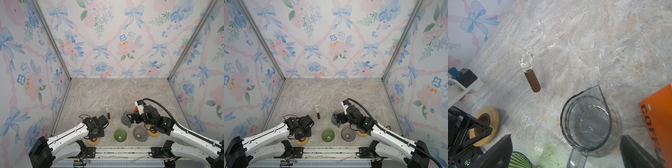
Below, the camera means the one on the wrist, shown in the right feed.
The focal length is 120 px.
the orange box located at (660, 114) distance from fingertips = 5.7 inches.
